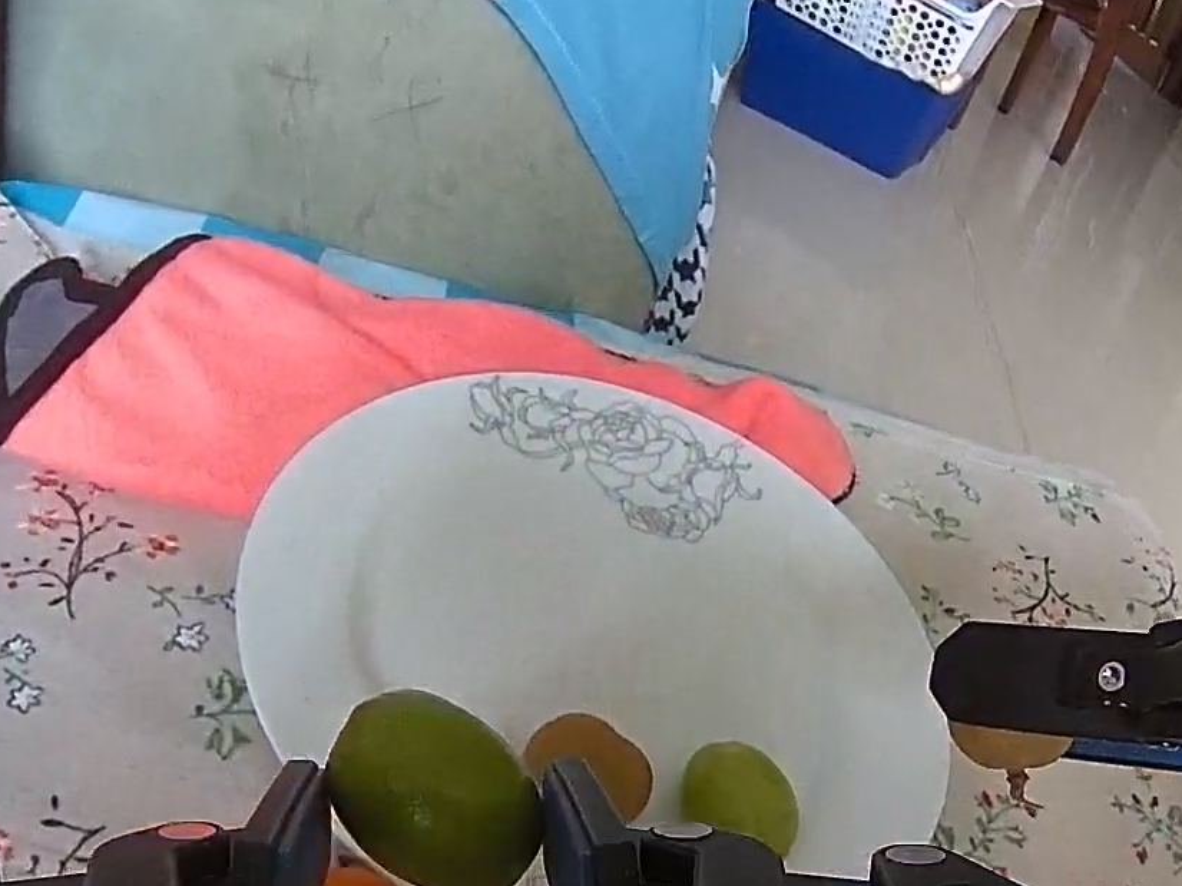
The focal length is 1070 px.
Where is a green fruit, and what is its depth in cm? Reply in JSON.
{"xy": [439, 802], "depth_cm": 13.9}
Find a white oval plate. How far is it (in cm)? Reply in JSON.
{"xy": [526, 549], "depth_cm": 31.7}
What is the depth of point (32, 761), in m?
0.24
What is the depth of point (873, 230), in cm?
148.6
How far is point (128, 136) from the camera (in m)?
0.46
